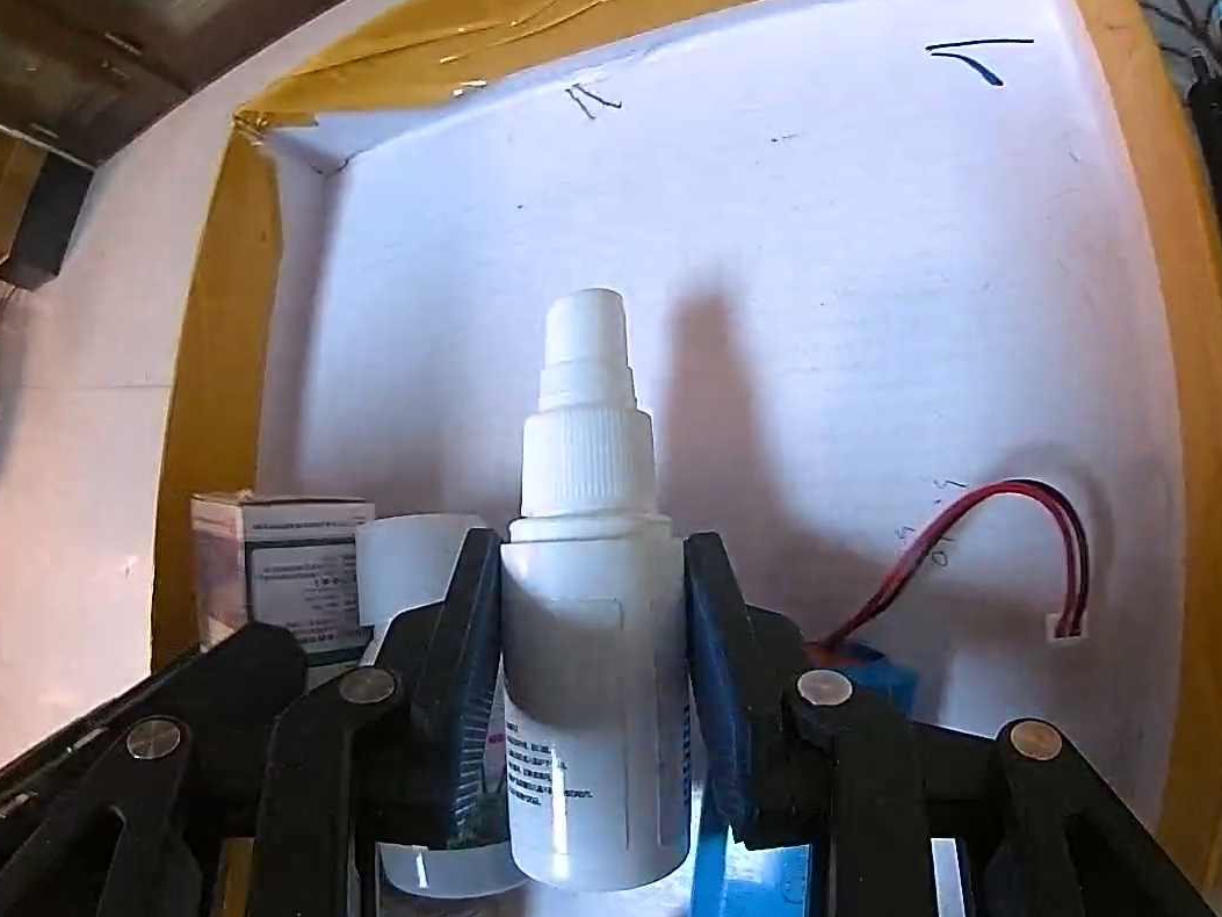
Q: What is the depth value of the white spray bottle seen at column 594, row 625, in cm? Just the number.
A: 10.0
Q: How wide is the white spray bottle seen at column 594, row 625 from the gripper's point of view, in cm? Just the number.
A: 2.7
